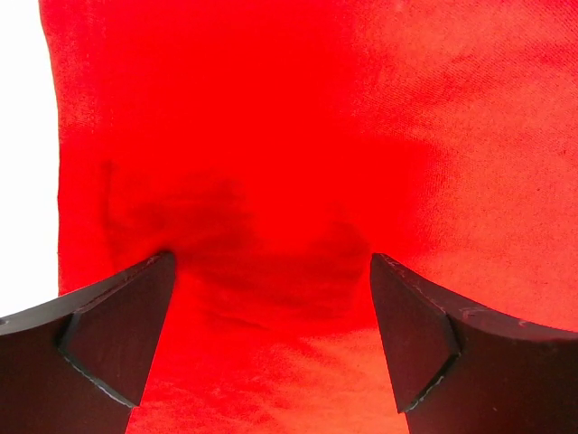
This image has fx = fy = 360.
<question>What is the depth value of the surface at 353,78? Answer in centimetres.</question>
<answer>The distance between the lens and the surface at 353,78 is 12.0 centimetres.</answer>
<question>What is the depth value of the surface at 105,378? Answer in centimetres.</question>
<answer>The distance between the lens and the surface at 105,378 is 9.5 centimetres.</answer>
<question>What is the depth value of the surface at 222,146? Answer in centimetres.</question>
<answer>The distance between the lens and the surface at 222,146 is 13.0 centimetres.</answer>
<question>What is the depth value of the surface at 201,327? Answer in centimetres.</question>
<answer>The distance between the lens and the surface at 201,327 is 16.8 centimetres.</answer>
<question>What is the depth value of the surface at 100,88? Answer in centimetres.</question>
<answer>The distance between the lens and the surface at 100,88 is 11.5 centimetres.</answer>
